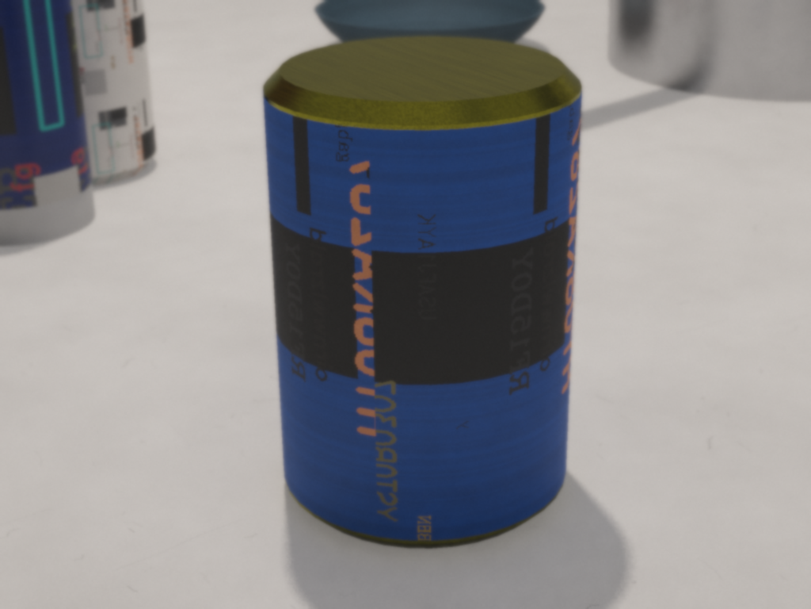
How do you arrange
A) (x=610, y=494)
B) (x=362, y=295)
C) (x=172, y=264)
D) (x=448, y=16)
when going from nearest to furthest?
(x=362, y=295) → (x=610, y=494) → (x=172, y=264) → (x=448, y=16)

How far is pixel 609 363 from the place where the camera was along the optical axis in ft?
1.334

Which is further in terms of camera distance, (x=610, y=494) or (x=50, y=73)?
(x=50, y=73)

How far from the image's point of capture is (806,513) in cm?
32.7

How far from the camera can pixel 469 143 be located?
271 mm

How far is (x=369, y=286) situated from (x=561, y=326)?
0.051 meters

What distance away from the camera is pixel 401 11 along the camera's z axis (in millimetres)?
858

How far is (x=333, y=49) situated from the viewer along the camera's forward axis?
0.318 metres

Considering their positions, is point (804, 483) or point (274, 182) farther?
point (804, 483)

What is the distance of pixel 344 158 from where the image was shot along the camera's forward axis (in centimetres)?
27.5

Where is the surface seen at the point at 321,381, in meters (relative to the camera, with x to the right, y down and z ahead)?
(-0.019, 0.018, 0.302)

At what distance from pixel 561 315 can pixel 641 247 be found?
20.2 centimetres

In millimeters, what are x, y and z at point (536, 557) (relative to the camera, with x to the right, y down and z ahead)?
(31, 60, 310)

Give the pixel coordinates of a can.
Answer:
[424,282]

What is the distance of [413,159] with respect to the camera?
27.2cm

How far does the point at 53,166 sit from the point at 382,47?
0.228 metres

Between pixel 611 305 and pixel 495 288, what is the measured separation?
169mm

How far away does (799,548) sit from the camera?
0.313 metres
